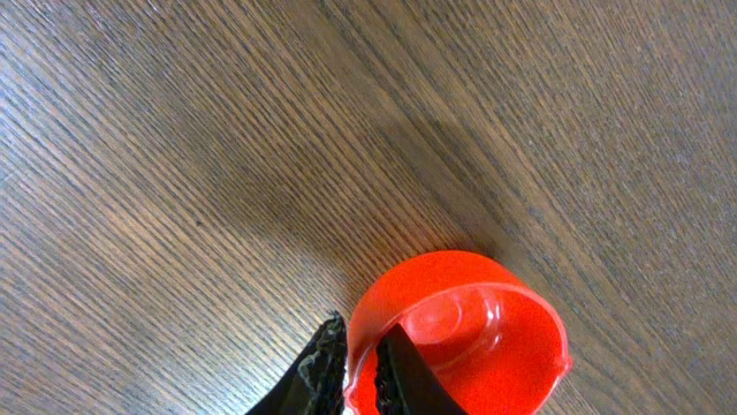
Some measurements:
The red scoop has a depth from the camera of 12 centimeters.
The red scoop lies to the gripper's right.
